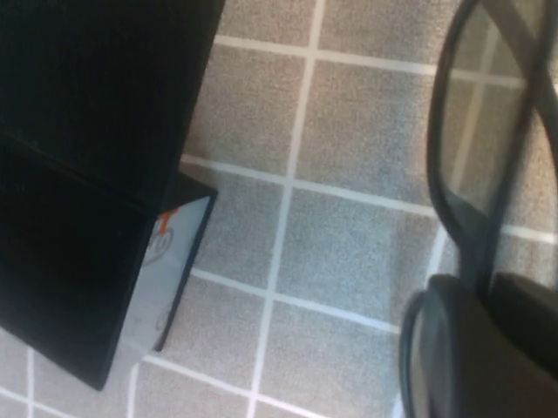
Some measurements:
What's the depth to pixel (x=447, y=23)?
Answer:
About 0.149 m
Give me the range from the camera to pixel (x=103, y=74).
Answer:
About 0.145 m
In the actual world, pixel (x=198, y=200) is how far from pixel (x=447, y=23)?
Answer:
About 0.090 m
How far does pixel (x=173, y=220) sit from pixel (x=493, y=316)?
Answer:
About 0.091 m
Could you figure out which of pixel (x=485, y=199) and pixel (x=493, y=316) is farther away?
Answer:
Pixel (x=485, y=199)
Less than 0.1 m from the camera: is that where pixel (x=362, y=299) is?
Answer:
No
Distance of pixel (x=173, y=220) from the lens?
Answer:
About 0.157 m
